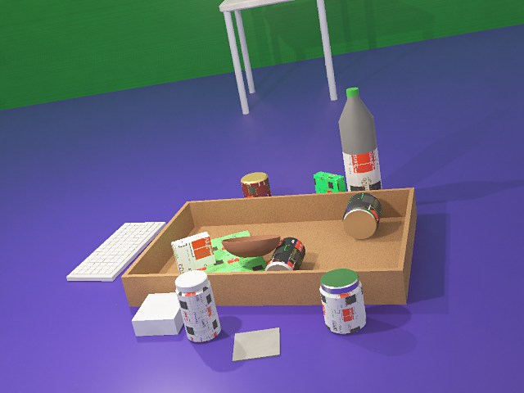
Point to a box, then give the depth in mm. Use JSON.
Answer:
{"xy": [158, 316], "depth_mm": 1319}

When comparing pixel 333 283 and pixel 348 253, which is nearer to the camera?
pixel 333 283

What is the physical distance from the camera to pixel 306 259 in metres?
1.509

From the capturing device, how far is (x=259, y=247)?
1.410m

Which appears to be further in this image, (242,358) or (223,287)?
(223,287)

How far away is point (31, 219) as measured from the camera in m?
2.082

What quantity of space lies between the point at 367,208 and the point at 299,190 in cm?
41.5

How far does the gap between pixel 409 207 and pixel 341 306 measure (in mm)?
403

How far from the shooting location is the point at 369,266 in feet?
4.681

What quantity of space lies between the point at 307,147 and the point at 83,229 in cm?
80.1

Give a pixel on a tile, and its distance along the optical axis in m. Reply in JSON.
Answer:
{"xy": [256, 345], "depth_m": 1.229}

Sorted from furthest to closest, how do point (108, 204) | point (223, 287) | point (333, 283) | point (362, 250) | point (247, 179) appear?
1. point (108, 204)
2. point (247, 179)
3. point (362, 250)
4. point (223, 287)
5. point (333, 283)

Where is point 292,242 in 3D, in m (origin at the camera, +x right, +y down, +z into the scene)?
(0.068, 0.102, 1.455)

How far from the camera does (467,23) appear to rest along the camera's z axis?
3.590 m

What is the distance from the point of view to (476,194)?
5.499 ft

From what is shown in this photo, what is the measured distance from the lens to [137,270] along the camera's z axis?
147.7 centimetres

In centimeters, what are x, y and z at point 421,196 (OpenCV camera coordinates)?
(41.5, 0.1, 172.2)

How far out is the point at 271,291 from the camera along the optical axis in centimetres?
134.2

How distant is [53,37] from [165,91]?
755mm
